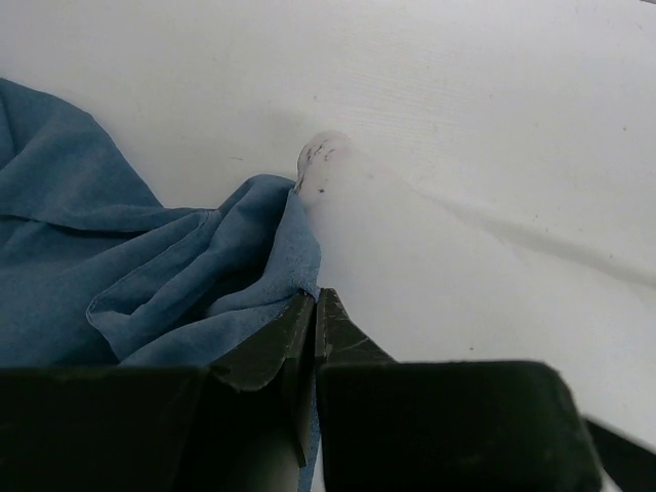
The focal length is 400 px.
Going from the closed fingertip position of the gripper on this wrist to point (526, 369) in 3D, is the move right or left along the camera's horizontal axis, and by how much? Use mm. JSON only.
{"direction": "right", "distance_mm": 22}

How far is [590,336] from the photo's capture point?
1.400ft

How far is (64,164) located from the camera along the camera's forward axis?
30.4cm

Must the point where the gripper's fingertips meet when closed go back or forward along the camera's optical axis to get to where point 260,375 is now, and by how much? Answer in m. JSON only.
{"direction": "back", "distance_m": 0.079}

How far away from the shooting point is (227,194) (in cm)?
36.5

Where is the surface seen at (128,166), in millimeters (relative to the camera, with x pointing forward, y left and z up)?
(326, 166, 70)

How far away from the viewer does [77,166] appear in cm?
30.7

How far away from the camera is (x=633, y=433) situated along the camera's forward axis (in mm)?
421

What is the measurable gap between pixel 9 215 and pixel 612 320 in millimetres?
574

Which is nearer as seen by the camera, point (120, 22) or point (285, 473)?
point (285, 473)

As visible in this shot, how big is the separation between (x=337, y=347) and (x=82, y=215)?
0.285 m

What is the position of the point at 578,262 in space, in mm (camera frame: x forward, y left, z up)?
(433, -270, -12)

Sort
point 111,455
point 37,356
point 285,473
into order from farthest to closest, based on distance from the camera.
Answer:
point 37,356
point 285,473
point 111,455

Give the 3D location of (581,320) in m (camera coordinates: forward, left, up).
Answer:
(0.427, -0.269, -0.074)

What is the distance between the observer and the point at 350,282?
1.225 ft

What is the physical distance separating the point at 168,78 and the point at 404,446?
1.345 ft

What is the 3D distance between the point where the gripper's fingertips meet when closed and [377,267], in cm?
23.9

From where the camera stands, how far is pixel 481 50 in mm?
438

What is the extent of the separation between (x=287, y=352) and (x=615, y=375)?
0.478 metres

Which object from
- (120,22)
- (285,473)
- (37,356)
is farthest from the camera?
(120,22)

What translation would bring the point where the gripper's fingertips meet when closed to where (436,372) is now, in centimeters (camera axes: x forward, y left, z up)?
(-11.6, -1.5, 0.6)

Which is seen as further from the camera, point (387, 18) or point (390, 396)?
point (387, 18)

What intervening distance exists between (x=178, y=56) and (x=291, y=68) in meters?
0.105

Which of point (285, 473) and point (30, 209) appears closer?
point (285, 473)

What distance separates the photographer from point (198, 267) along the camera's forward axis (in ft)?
0.935

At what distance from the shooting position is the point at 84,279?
28.7 centimetres

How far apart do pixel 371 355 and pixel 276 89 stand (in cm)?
35.7
